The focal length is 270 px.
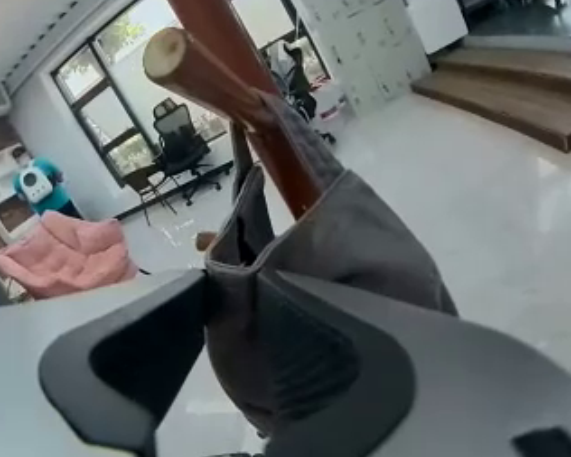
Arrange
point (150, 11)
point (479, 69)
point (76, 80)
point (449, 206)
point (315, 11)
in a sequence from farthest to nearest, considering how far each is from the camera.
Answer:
point (76, 80)
point (150, 11)
point (315, 11)
point (479, 69)
point (449, 206)

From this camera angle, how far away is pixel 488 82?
1.656m

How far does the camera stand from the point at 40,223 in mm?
1651

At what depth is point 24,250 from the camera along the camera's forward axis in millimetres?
1454

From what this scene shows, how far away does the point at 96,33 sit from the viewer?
256.7cm

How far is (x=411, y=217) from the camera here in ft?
4.596

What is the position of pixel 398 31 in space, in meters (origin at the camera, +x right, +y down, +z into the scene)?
(1.194, -1.802, 2.154)

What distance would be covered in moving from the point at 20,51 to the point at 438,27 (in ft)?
17.442

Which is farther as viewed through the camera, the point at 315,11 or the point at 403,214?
the point at 315,11

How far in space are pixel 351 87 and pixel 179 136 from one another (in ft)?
6.745

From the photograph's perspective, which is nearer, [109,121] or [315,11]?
[315,11]

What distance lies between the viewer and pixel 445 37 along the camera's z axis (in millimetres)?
2148

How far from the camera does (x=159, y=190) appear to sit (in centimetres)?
347.5

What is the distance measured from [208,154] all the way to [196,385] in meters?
2.602

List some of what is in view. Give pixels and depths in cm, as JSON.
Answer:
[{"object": "wooden coat stand", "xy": [196, 17], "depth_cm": 9.4}]

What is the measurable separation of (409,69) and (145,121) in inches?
136.45

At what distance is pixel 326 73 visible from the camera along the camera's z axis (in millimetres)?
3041

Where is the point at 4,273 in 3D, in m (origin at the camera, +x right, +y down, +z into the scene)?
(-1.699, 0.432, 1.244)
